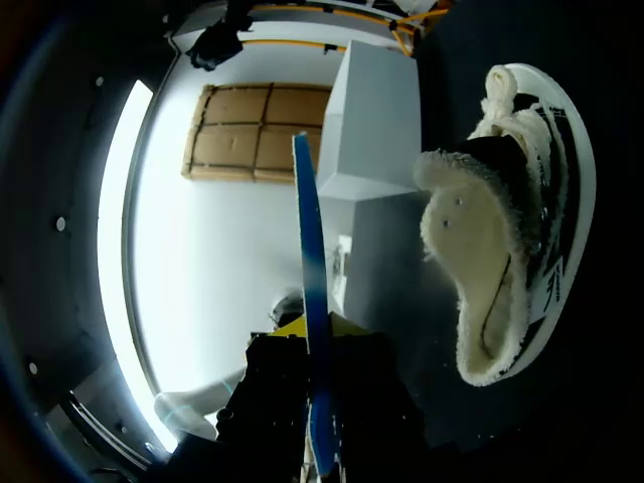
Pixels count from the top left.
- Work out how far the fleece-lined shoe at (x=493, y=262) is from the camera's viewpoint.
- Approx. 0.122 m.
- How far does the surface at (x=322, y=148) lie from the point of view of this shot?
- Approx. 0.641 m.
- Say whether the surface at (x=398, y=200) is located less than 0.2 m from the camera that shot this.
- No.
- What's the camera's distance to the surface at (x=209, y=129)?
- Approx. 1.296 m.
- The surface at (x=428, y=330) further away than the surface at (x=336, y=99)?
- No.
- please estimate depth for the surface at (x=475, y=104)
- Approx. 0.171 m.
